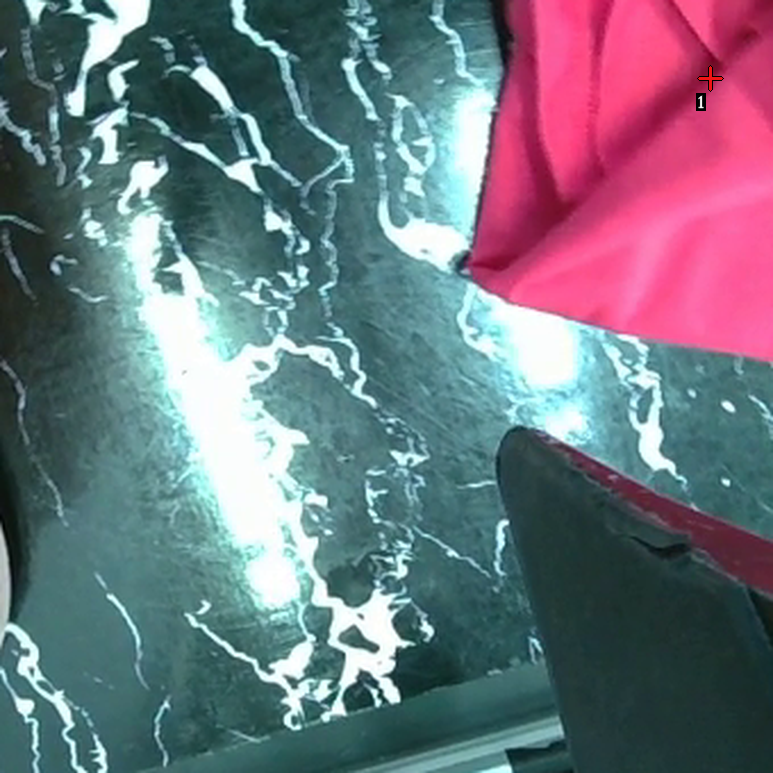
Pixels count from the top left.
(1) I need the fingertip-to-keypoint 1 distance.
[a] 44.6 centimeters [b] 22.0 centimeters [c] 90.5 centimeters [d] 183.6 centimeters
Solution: b
